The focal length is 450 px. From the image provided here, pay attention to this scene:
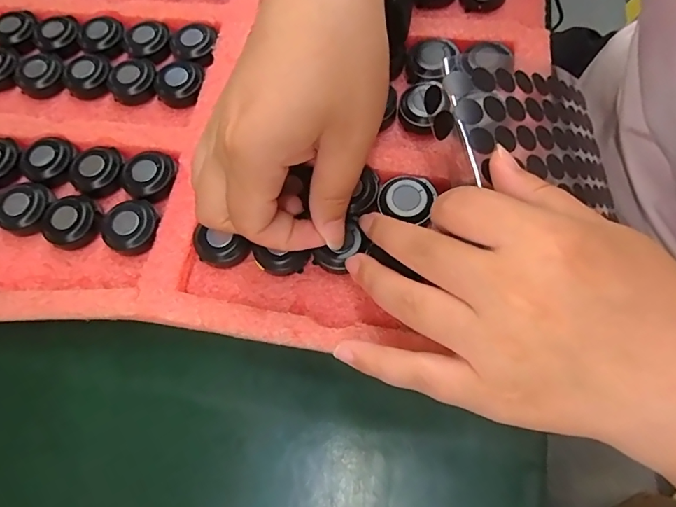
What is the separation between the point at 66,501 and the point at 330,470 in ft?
0.419

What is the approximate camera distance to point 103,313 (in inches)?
8.79

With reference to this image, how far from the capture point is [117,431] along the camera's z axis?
0.746 ft

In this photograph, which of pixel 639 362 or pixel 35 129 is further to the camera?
pixel 35 129

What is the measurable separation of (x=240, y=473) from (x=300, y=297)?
90 mm

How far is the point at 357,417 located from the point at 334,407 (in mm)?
13

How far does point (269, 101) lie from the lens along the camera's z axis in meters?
0.170

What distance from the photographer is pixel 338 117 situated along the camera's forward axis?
179 mm

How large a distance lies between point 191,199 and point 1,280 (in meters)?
0.114

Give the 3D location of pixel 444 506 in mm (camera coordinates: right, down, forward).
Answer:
(49, 117, 208)

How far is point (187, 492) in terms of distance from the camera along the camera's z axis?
216 mm

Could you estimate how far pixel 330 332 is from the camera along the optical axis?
8.30 inches

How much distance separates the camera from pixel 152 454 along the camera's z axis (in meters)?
0.222

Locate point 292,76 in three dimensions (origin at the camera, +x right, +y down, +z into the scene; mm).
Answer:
(-17, -66, 168)

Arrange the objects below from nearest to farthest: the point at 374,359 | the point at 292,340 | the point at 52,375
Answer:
the point at 374,359
the point at 292,340
the point at 52,375

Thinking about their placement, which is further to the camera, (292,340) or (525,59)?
(525,59)

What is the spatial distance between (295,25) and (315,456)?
19.2 cm

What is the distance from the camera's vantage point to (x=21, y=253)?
0.252 metres

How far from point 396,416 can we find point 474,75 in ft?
0.571

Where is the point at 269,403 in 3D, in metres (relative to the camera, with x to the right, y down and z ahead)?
(-0.035, 0.077, 0.230)

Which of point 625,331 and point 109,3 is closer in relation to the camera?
point 625,331

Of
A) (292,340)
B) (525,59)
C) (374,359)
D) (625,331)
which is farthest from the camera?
(525,59)

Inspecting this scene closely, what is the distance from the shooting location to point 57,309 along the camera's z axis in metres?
0.225
